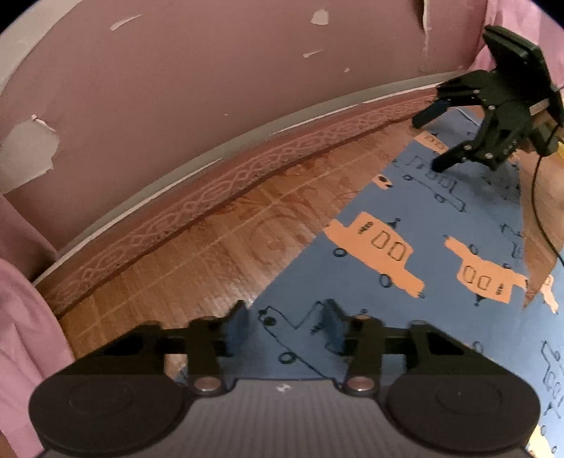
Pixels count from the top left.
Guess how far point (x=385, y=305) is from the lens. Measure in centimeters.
16.4 centimeters.

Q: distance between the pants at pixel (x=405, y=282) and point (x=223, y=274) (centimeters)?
13.1 centimeters.

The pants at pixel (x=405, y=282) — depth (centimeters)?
17.3 centimeters.

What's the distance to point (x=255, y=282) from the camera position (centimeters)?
17.7 centimeters.

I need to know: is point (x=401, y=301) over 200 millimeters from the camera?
No.

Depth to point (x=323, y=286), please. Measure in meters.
0.174 meters.

